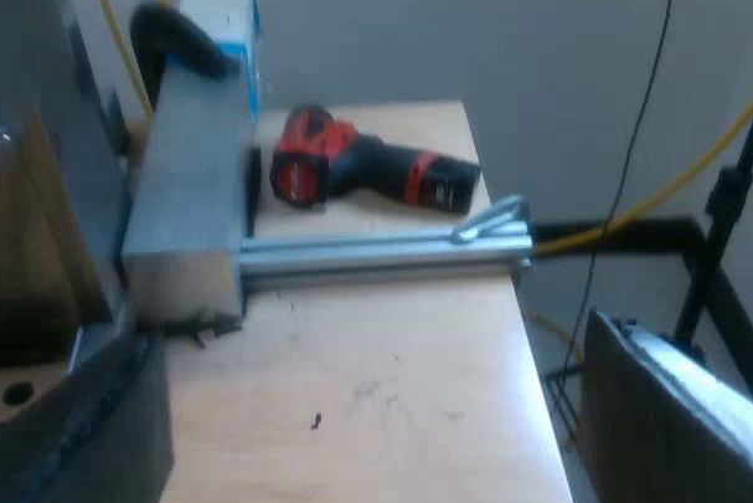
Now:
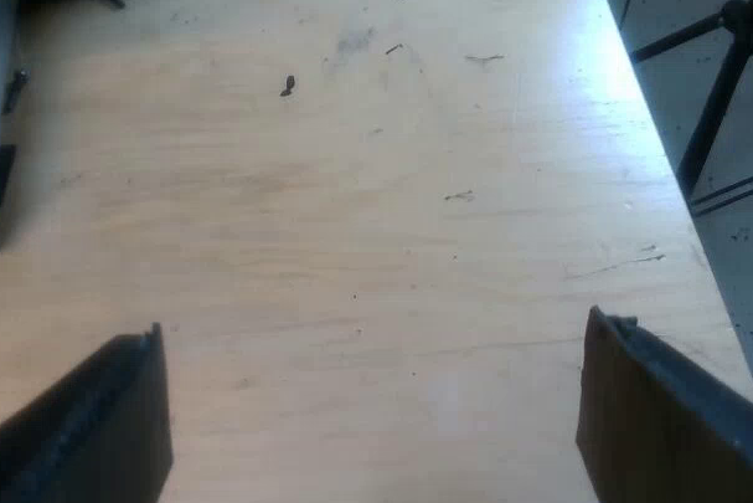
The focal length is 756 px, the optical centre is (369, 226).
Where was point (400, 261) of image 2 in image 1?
out of view
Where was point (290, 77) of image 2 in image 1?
[318, 415]
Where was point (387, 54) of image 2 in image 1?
[387, 403]
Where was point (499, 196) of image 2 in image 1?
out of view
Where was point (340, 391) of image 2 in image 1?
out of view
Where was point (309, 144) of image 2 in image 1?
[328, 469]
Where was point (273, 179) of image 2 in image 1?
[302, 495]
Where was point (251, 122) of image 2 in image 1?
[288, 448]
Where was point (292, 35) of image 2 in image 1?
[321, 381]
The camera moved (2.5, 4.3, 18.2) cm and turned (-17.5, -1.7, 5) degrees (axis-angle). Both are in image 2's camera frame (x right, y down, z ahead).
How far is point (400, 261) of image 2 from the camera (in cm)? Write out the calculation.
In image 1: out of view, so can't triangulate
Depth ≈ 32.2 cm
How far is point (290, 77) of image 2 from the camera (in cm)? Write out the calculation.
In image 1: (318, 415)
Lens distortion: small
With the camera's turn undone = (318, 415) rotated by (17.5, 1.7, -5) degrees = (348, 183)
Parallax in y = 183 - 77 = 106 px
Pixels from centre = 183 - 226 = -43 px
Depth = (focal length × move down - pixels from centre × move ahead) / parallax = (756 × 4.3 - (-43) × 18.2) / 106 = (3250.8 - (-782.6)) / 106 = 4033.4 / 106 = 38.1 cm
